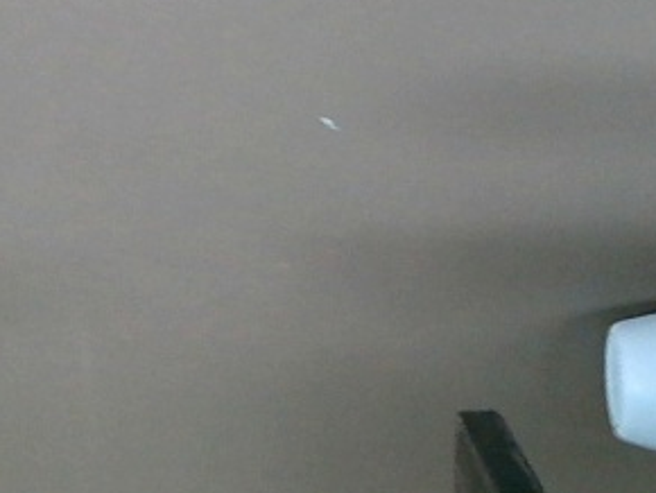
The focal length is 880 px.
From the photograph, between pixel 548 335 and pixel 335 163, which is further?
pixel 548 335

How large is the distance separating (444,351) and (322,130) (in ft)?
0.432

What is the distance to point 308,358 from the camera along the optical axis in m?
0.467

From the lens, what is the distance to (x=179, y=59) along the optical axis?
409 millimetres

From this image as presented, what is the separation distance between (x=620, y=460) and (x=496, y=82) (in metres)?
0.212

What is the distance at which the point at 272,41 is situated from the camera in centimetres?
40.3

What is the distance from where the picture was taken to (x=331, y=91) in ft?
1.350

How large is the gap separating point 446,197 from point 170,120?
0.456 ft

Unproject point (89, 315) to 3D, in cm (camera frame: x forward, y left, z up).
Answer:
(46.6, 12.7, -3.6)

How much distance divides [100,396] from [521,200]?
9.73 inches

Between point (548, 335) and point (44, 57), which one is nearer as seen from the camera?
point (44, 57)

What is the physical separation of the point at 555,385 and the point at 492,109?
0.149m

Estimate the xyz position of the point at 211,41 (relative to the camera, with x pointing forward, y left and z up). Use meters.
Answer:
(0.405, 0.055, 0.097)

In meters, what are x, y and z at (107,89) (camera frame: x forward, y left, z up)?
(0.416, 0.108, 0.077)

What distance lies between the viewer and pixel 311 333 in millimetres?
462

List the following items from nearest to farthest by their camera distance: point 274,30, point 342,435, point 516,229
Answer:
point 274,30
point 516,229
point 342,435

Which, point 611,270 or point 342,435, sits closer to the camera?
point 611,270

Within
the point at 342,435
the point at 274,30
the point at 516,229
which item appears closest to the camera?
the point at 274,30

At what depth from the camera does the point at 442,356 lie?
1.517 feet

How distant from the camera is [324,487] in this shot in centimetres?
49.8

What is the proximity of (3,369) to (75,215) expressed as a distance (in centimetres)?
10.5

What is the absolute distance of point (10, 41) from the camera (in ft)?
1.344

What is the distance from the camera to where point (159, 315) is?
1.519 ft
